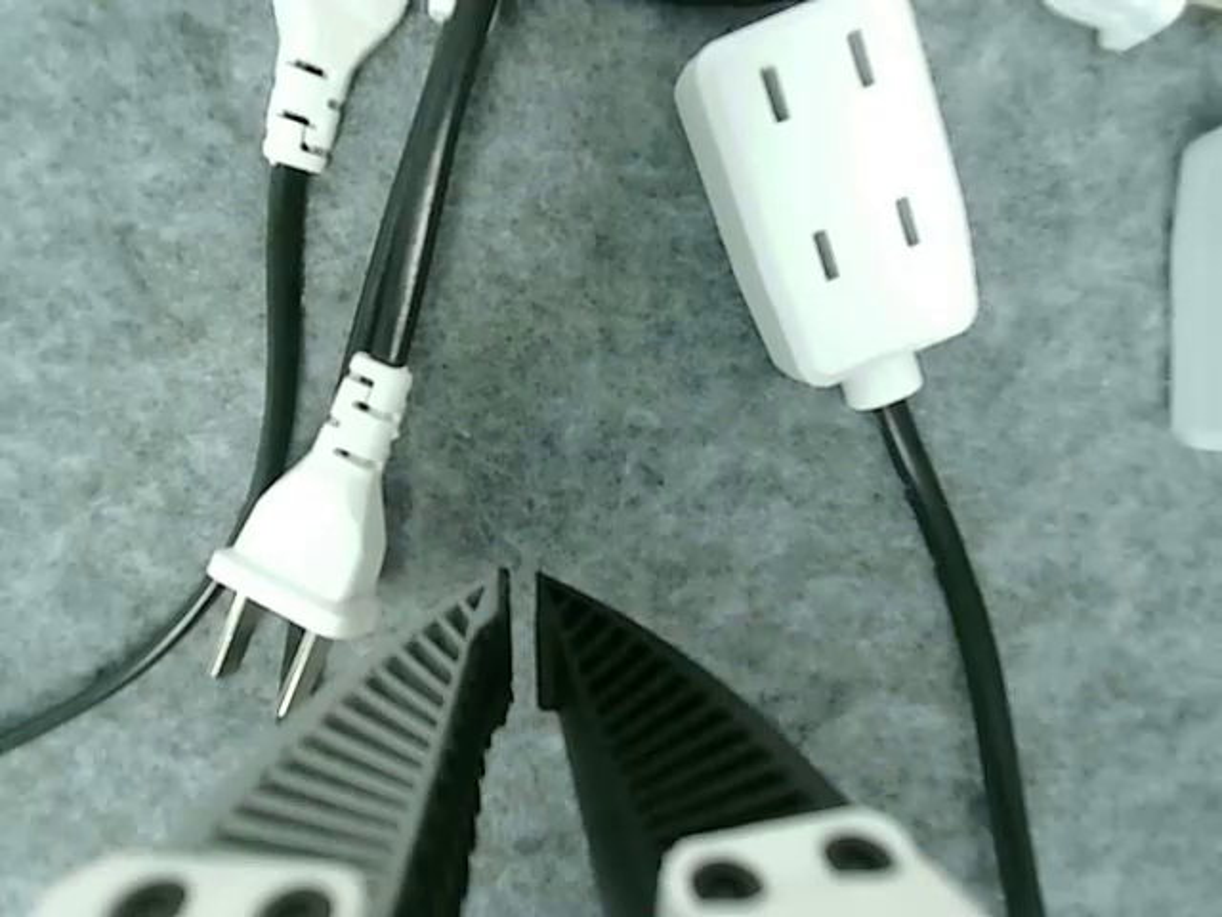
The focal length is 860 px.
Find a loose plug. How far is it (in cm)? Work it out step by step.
Position in the image: (308, 545)
Edge pixels: (267, 492), (379, 572)
Size in the image = √((379 - 267)² + (572 - 492)²) = 138 px
True size ≈ 1.7 cm
Distance = focal length × true size / size in the image = 860 × 1.7 / 138 = 10.6 cm
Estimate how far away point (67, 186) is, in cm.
11.3
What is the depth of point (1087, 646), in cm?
12.5
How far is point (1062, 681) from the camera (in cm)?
12.6
